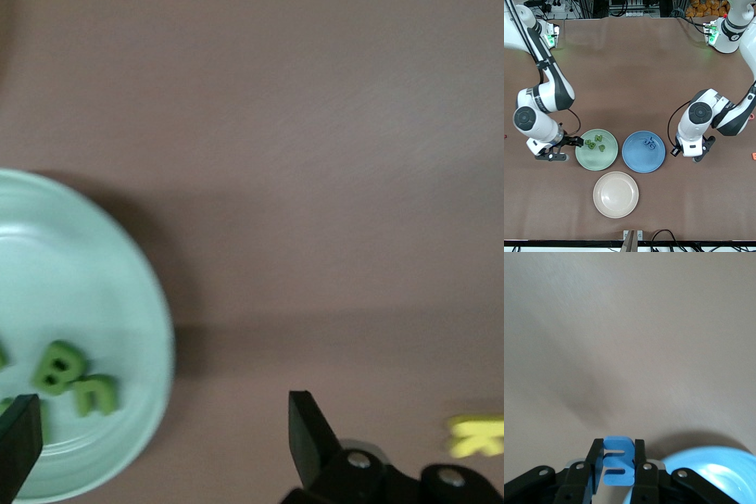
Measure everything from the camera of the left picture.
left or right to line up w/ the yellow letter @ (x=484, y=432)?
right
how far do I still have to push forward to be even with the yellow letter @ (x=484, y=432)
around 63 mm
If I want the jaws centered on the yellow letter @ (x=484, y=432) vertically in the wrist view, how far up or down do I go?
54 mm down
